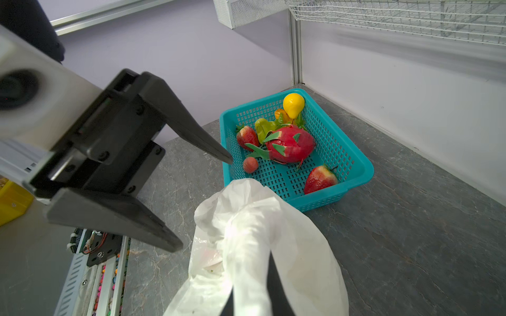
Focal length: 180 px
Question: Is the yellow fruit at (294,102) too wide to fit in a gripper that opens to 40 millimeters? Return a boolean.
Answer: True

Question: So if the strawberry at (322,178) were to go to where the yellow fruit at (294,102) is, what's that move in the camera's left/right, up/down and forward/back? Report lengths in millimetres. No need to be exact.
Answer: 36 to the left, then 180 up, then 112 forward

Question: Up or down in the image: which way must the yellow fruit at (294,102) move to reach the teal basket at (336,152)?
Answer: down

